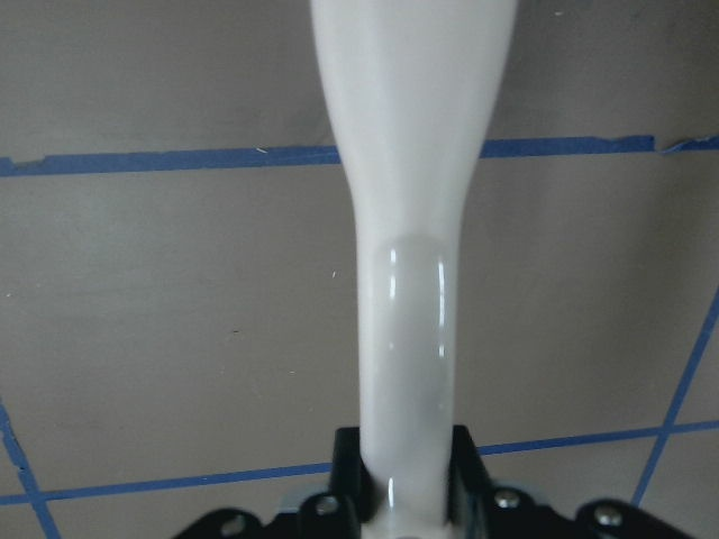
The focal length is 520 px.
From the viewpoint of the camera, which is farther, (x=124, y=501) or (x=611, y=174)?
(x=124, y=501)

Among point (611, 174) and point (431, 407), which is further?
point (611, 174)

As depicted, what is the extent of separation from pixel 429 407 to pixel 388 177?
0.056 metres

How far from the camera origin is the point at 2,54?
23.2cm

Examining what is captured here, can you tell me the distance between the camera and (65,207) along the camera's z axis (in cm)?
27.0

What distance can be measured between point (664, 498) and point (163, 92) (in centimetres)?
52.3

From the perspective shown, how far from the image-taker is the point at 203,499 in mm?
393

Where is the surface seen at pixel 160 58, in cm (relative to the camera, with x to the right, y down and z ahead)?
(-9.3, -9.9, 24.2)

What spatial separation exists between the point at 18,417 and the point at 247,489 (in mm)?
163

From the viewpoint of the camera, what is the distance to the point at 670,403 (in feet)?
1.343

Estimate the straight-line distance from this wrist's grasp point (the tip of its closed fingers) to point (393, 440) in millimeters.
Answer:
34

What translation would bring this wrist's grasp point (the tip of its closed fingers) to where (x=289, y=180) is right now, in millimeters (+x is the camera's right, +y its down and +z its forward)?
(-51, -106, 118)

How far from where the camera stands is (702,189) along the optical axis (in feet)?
1.037

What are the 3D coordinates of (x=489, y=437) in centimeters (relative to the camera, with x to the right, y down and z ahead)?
(9.8, 12.8, 40.1)

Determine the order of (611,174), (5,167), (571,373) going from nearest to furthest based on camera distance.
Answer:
(5,167) → (611,174) → (571,373)

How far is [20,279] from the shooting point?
0.286 meters

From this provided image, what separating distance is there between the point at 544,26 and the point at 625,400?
286 mm

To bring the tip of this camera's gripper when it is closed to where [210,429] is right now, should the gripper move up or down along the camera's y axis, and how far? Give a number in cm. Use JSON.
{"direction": "down", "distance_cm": 5.1}

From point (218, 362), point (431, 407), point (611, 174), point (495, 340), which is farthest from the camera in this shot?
point (495, 340)

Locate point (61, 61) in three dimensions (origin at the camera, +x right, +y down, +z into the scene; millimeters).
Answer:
(-137, -96, 237)

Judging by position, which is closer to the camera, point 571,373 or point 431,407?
point 431,407

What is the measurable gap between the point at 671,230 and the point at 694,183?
1.24 inches

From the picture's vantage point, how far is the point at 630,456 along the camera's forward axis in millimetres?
436

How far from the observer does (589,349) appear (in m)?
0.369

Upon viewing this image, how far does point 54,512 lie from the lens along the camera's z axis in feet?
1.243

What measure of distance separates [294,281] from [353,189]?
19.4cm

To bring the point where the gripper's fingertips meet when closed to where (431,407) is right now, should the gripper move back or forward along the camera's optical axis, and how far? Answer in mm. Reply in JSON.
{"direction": "back", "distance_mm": 33}
